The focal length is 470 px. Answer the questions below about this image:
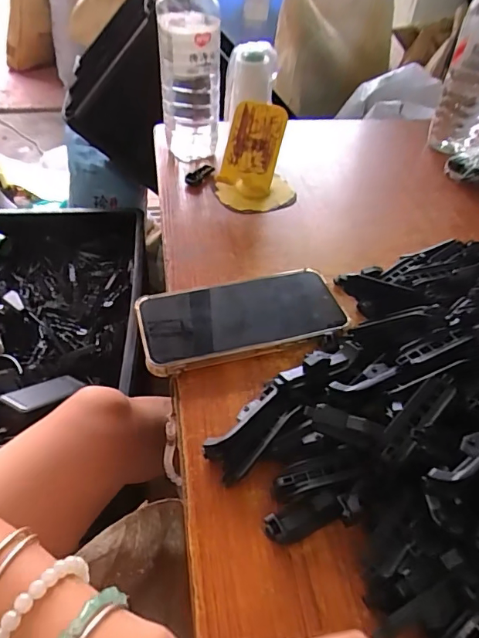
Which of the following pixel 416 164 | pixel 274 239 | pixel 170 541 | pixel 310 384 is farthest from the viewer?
pixel 416 164

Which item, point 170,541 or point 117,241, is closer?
point 170,541

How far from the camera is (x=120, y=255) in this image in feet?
3.28

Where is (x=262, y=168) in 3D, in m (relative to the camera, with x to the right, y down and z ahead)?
(0.025, -0.163, 0.509)

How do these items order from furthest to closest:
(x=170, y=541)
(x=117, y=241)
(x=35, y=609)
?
1. (x=117, y=241)
2. (x=170, y=541)
3. (x=35, y=609)

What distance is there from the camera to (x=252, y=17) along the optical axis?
6.490 feet

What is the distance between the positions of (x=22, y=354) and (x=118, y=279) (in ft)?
0.76

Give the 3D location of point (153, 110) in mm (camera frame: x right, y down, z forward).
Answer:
(-160, -387, 873)

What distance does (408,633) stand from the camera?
241 millimetres

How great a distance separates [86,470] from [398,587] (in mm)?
267

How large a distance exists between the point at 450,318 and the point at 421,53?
131.6cm

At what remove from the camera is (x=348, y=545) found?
0.902 feet

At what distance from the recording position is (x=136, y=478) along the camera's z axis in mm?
449

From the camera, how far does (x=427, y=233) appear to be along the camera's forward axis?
515mm

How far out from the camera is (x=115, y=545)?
0.30 m

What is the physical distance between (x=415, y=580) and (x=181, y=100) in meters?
0.52

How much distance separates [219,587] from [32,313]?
706 millimetres

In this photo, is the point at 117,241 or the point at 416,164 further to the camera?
the point at 117,241

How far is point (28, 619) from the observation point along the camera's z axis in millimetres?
206

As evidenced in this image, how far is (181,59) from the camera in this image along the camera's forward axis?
1.684 feet

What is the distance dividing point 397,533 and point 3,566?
0.673 ft

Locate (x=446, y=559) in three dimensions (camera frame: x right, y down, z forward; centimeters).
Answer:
(10.8, 12.5, 24.4)

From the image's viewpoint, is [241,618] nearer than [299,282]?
Yes
